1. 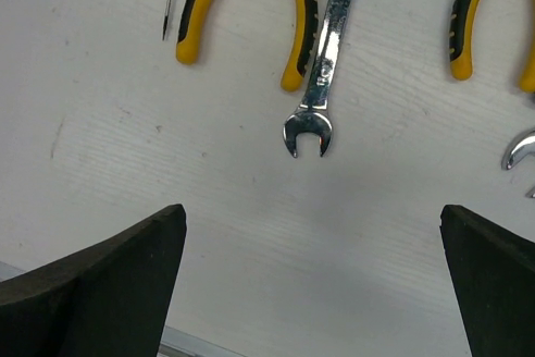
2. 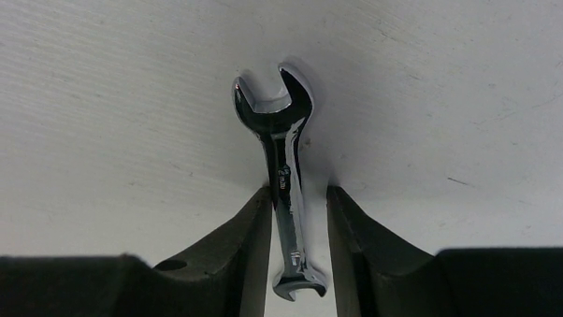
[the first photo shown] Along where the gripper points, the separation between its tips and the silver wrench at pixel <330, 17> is 14 centimetres.
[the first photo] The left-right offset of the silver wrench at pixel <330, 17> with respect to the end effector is 1 centimetre to the right.
